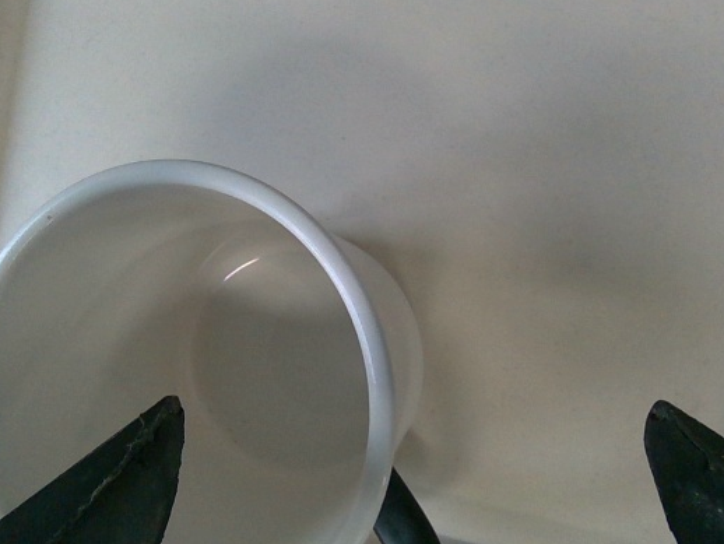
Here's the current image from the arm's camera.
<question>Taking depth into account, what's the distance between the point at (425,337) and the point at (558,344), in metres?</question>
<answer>~0.040 metres</answer>
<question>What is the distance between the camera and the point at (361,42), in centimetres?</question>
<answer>Maybe 18.6 centimetres.</answer>
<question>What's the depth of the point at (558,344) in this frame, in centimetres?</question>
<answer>About 16.6 centimetres.</answer>
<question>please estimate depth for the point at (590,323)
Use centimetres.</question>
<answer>Estimated at 16.5 centimetres.</answer>
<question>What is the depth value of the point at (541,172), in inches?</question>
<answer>Around 6.8 inches.</answer>
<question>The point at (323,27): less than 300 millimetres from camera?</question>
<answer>yep</answer>
